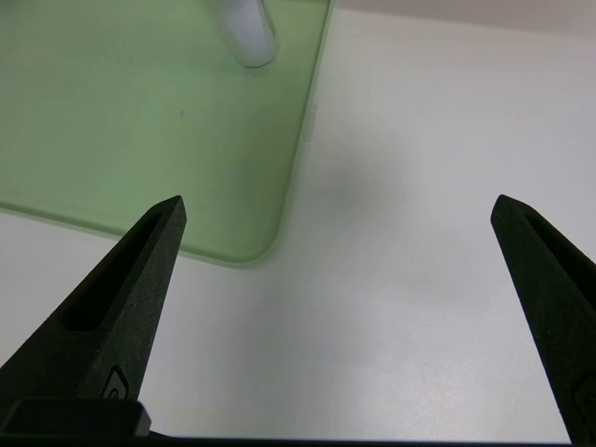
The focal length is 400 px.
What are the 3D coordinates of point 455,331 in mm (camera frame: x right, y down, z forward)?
(116, 80, 293)

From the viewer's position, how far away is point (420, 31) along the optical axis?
0.32 meters

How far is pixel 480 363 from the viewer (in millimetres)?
288

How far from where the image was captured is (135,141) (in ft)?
1.14

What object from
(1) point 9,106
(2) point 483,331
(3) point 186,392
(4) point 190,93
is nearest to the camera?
(2) point 483,331

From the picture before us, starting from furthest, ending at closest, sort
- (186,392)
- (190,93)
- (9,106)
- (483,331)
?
(9,106) > (190,93) > (186,392) > (483,331)

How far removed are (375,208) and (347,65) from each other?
0.12 metres

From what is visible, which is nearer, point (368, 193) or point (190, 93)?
point (368, 193)

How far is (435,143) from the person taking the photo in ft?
1.02

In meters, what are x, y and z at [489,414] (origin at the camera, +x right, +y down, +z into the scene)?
(0.137, 0.136, 0.283)

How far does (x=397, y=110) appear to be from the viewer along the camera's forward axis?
0.32 metres

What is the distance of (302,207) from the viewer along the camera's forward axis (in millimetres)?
320

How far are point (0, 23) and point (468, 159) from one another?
438 mm

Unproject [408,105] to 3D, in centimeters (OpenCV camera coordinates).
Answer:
(8.8, -9.3, 31.8)

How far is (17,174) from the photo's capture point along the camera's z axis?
1.177 ft

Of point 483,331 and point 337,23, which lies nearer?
point 483,331

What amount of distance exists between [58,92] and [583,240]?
44.8 cm

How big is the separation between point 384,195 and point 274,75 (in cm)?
13.5

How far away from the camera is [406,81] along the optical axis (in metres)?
0.32

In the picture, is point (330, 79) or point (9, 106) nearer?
point (330, 79)

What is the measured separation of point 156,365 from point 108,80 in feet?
0.82

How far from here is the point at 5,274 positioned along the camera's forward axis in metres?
0.35

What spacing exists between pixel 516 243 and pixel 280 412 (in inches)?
10.04
